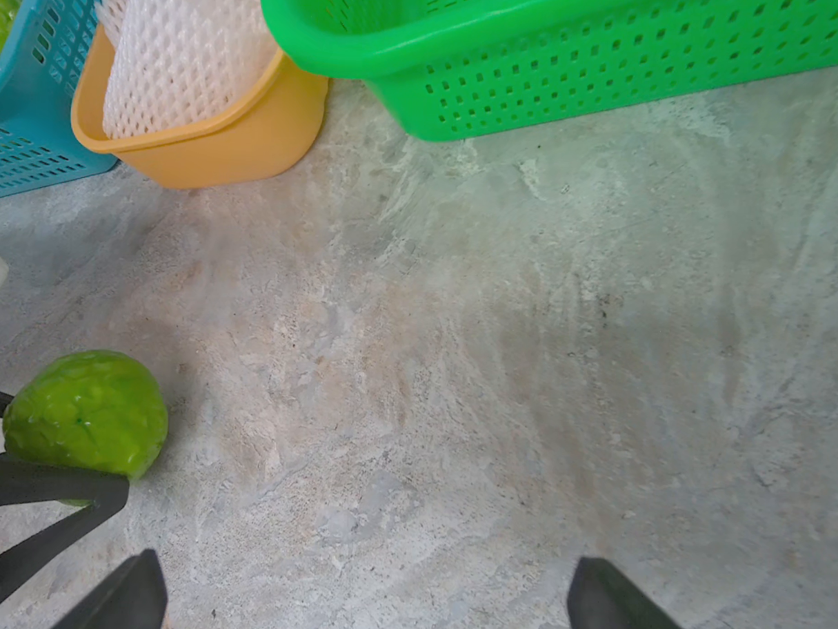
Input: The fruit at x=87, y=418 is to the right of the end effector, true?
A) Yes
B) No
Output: B
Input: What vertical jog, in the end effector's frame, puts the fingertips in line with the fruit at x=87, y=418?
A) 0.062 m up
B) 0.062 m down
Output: B
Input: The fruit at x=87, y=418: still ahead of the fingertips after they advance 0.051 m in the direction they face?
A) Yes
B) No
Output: A
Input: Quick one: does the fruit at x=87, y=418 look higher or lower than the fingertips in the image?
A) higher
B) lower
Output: A
